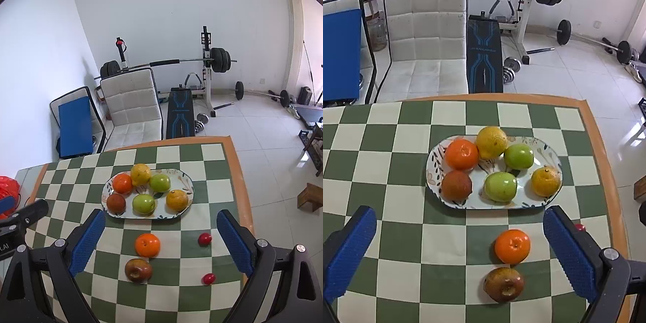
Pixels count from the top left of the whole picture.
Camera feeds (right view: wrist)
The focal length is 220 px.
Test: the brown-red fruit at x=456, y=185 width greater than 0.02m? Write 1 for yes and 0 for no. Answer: 1
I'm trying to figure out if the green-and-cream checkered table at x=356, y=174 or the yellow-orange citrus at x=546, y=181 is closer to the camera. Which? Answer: yellow-orange citrus
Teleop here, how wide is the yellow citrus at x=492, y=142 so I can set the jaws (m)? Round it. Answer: 0.06
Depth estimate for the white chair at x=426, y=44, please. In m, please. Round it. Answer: 1.05
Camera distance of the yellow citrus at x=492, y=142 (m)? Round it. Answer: 0.41
